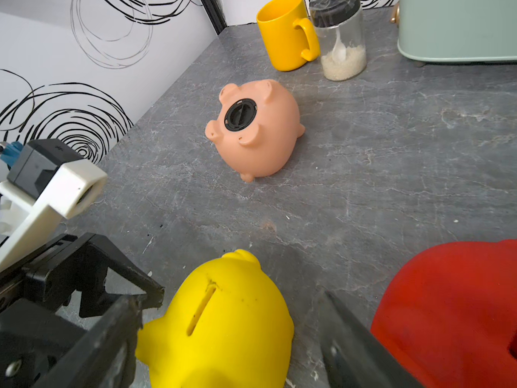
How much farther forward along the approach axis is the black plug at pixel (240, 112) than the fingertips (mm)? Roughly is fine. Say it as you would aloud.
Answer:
Two hundred thirty-six millimetres.
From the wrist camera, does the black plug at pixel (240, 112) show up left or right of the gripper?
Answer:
Right.
